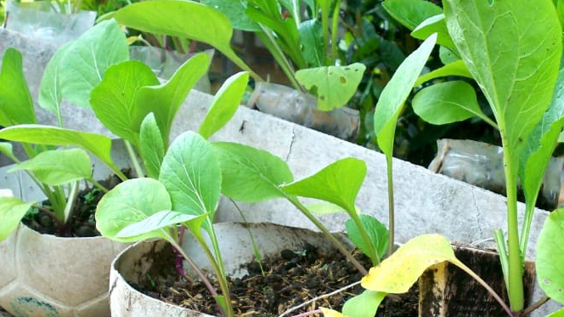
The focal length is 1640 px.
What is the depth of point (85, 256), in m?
1.17
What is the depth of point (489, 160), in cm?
111.8
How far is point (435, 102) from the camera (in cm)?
101.2
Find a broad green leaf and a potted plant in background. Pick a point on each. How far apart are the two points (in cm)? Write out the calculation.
Broad green leaf: at (505, 40), depth ≈ 83.2 cm
Potted plant in background: at (59, 171), depth ≈ 112.4 cm
Gap in the image plane ≈ 28.9 cm
Depth gap = 112.4 - 83.2 = 29.2 cm
Distance = sqrt(gap in the image plane^2 + depth gap^2) = sqrt(28.9^2 + 29.2^2) = 41.1 cm
